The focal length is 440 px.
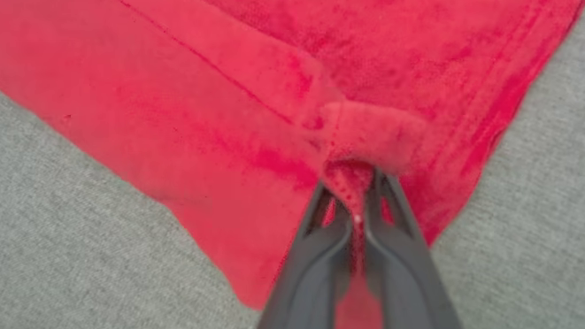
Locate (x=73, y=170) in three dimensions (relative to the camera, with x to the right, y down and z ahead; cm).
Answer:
(-8.6, 0.2, 18.2)

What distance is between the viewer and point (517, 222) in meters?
0.14

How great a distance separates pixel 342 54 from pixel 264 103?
3.8 cm

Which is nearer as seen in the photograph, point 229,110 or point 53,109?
point 229,110

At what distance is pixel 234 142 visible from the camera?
16.2 cm

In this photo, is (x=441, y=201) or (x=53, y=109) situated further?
(x=53, y=109)

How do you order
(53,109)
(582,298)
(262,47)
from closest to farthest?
(582,298) < (262,47) < (53,109)

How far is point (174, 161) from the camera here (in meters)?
0.17

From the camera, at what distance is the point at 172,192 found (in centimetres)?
16.8

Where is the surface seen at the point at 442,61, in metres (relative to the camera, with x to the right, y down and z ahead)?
(0.057, -0.039, 0.157)

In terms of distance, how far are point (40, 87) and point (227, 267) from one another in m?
0.11

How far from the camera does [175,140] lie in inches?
6.69

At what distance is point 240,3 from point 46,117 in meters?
0.09

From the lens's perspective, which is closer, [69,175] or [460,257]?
[460,257]

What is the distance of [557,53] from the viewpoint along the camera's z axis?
15.1 cm

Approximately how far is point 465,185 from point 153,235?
4.47 inches

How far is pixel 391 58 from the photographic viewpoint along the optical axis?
16.1 cm

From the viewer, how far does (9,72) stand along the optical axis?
0.660 feet

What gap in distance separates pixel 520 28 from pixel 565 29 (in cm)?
1.7

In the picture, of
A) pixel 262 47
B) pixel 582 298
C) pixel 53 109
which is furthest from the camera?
pixel 53 109

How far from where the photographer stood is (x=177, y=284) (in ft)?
0.53

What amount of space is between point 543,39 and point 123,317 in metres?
0.18

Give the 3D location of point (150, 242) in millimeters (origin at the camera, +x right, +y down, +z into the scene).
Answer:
(-51, 28, 167)
